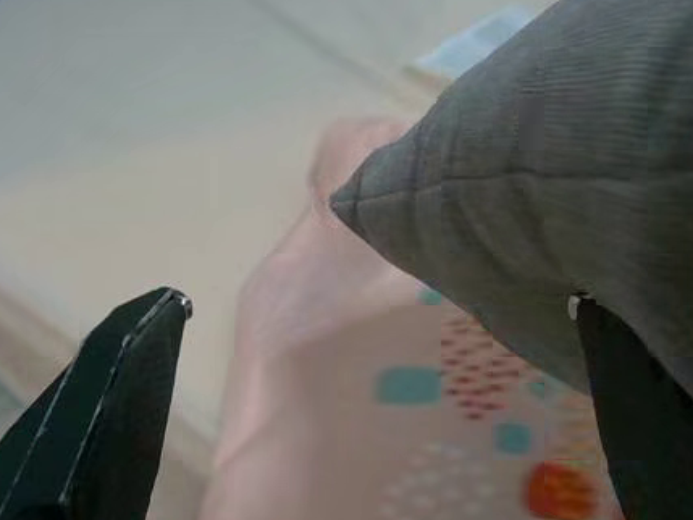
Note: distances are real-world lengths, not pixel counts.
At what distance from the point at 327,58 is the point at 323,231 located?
0.297 meters

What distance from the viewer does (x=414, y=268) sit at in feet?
0.587

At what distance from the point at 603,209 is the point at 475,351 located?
0.272m

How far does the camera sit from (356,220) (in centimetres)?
20.6

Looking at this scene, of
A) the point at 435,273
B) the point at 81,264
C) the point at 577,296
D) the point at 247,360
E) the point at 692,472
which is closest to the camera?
the point at 692,472

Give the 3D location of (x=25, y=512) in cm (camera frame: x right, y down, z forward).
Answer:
(-3.2, 2.5, 6.7)

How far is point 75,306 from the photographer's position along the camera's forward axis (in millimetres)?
534

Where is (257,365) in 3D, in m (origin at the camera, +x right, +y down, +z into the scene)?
(-0.060, 0.071, 0.454)

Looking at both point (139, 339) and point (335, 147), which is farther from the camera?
point (335, 147)

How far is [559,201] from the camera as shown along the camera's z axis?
0.093m

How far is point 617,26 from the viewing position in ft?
0.280

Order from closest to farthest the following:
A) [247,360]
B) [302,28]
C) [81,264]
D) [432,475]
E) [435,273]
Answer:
[435,273], [432,475], [247,360], [81,264], [302,28]

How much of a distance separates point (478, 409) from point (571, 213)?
10.28 inches

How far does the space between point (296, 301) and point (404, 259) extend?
294 millimetres

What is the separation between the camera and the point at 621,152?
7.9 cm

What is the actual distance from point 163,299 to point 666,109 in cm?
7.5

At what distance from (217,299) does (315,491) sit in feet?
0.668

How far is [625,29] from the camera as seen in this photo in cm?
8.4

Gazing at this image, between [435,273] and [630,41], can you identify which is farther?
[435,273]

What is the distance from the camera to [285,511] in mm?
377

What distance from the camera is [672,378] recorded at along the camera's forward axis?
79mm

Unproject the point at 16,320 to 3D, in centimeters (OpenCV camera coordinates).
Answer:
(-27.8, 5.0, 55.6)

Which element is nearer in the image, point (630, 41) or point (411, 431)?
point (630, 41)
